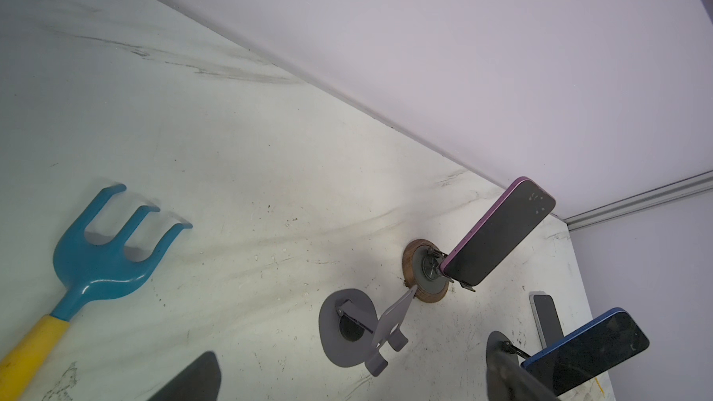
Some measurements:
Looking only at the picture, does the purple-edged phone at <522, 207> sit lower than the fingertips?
no

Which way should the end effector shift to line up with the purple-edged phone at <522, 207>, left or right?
right

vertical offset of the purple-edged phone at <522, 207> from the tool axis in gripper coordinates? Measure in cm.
down by 4.5

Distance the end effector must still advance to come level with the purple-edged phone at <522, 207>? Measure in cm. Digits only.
22.2

